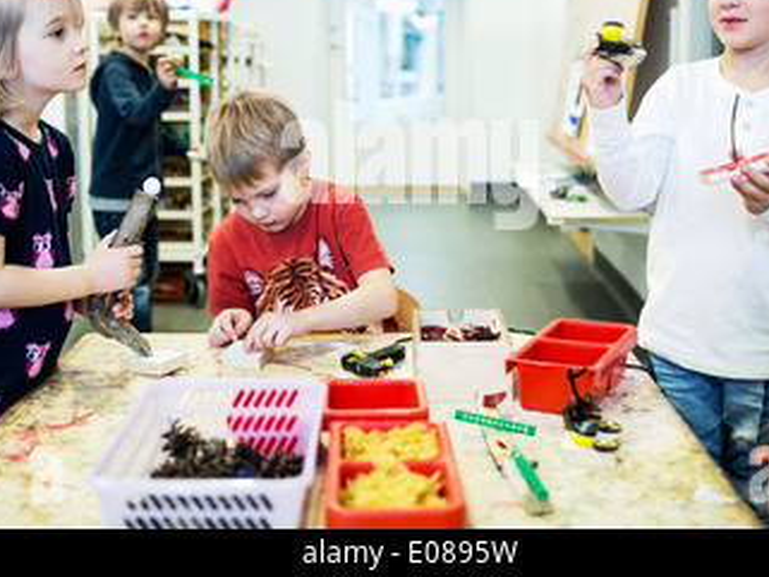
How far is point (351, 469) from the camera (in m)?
0.78
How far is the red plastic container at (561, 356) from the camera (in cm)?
115.7
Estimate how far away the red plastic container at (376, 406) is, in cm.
105.8
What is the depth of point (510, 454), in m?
0.94
